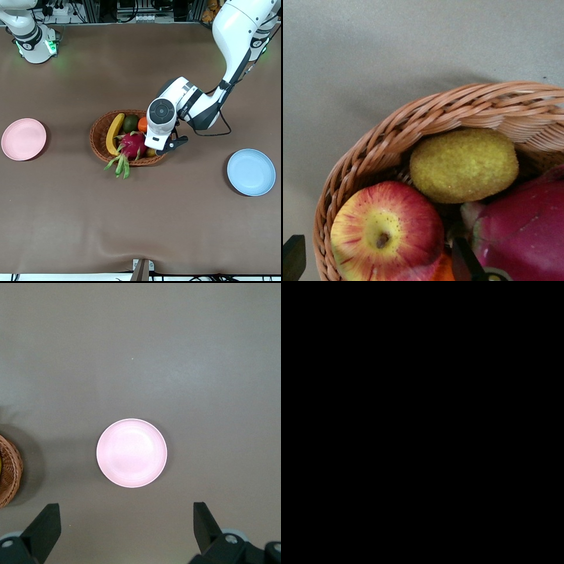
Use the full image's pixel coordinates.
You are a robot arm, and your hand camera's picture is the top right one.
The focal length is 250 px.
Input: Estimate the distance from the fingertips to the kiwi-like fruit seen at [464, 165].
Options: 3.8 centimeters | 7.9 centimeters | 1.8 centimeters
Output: 7.9 centimeters
